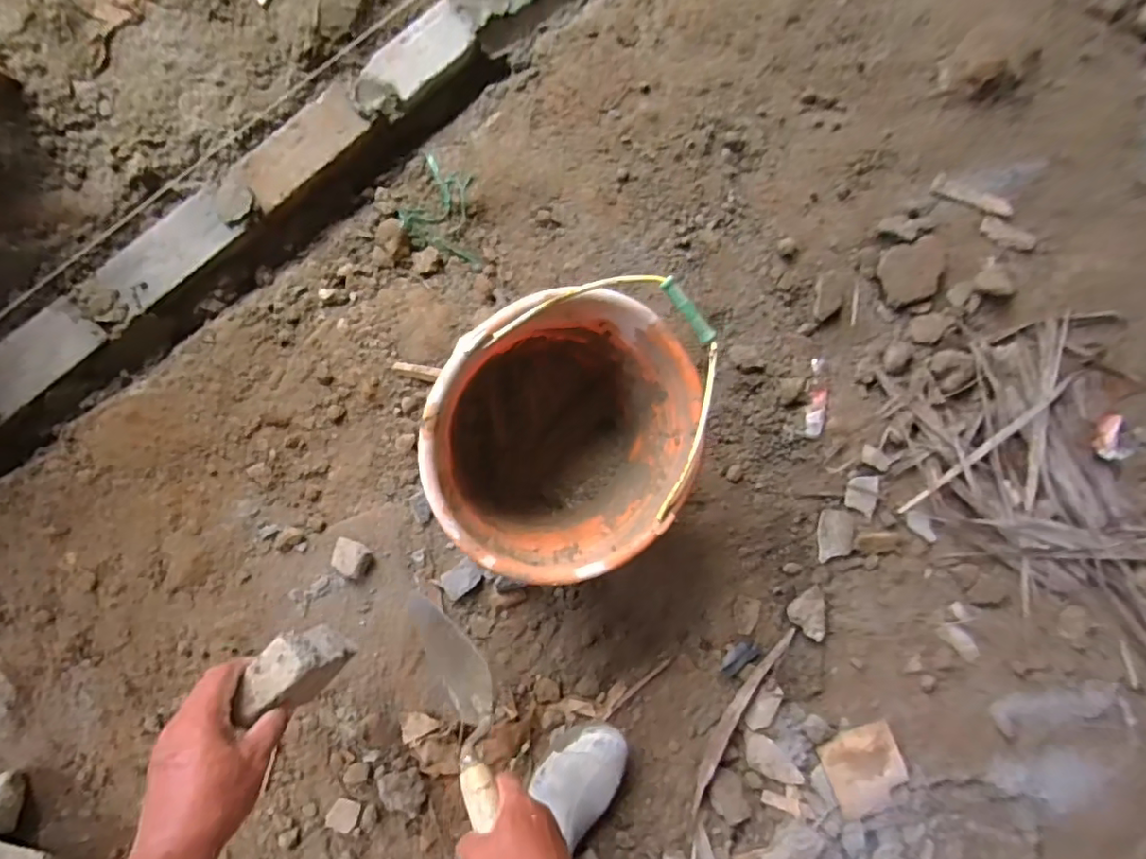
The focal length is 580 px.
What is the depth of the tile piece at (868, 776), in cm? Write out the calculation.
Endpoints: (849, 729), (882, 810)
Physical size ~ 12.2 cm
Size in the image = sqrt((882 - 849)**2 + (810 - 729)**2) = 87 px
Distance from the camera = focal length * physical size / size in the image = 580 * 12.2 / 87 = 81.3 cm
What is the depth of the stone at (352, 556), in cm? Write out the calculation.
Endpoints: (333, 548), (370, 569)
Physical size ~ 5.6 cm
Size in the image = sqrt((370 - 333)**2 + (569 - 548)**2) = 43 px
Distance from the camera = focal length * physical size / size in the image = 580 * 5.6 / 43 = 75.5 cm
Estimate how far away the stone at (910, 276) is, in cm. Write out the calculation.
Endpoints: (876, 277), (946, 253)
Physical size ~ 11.2 cm
Size in the image = sqrt((946 - 876)**2 + (277 - 253)**2) = 74 px
Distance from the camera = focal length * physical size / size in the image = 580 * 11.2 / 74 = 87.8 cm
